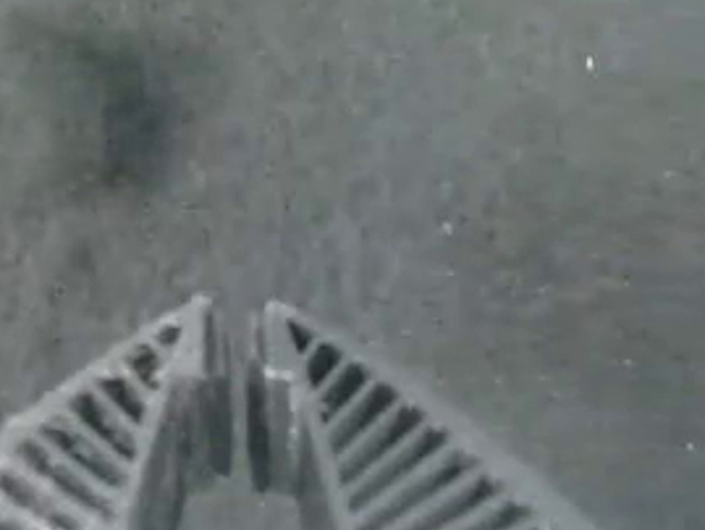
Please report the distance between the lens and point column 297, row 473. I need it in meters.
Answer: 0.123 m
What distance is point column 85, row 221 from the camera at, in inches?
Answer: 7.5 in
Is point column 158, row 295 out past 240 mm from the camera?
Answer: No
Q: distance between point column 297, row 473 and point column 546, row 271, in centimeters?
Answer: 6.8 cm
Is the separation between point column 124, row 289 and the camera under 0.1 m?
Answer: No
